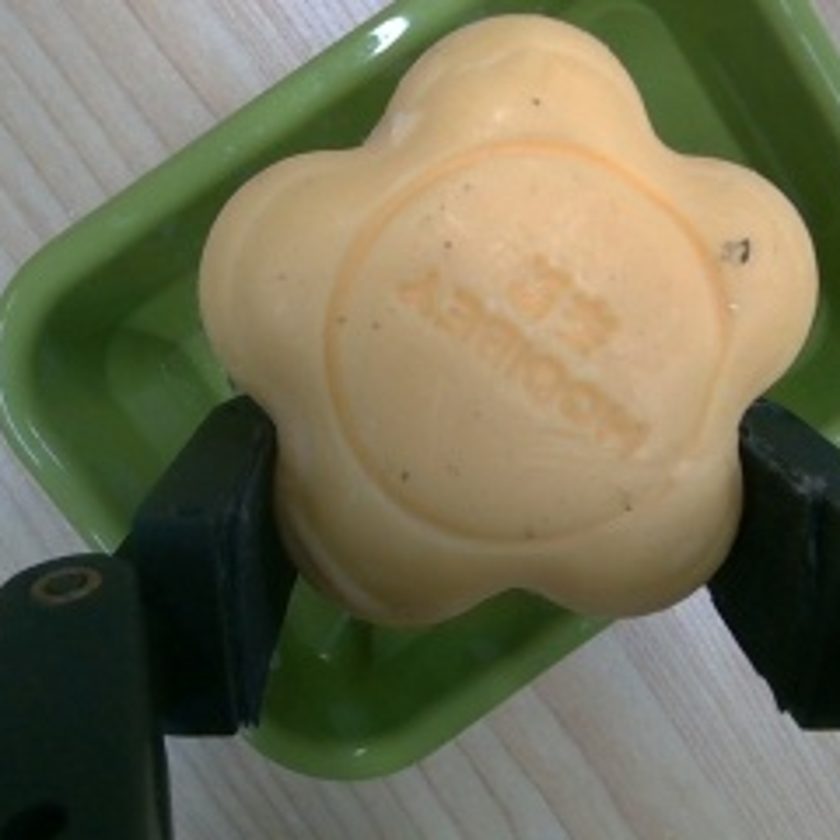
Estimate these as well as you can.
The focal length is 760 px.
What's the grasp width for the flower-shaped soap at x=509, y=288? about 60 millimeters
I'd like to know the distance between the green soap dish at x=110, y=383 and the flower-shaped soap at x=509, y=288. about 80 millimeters
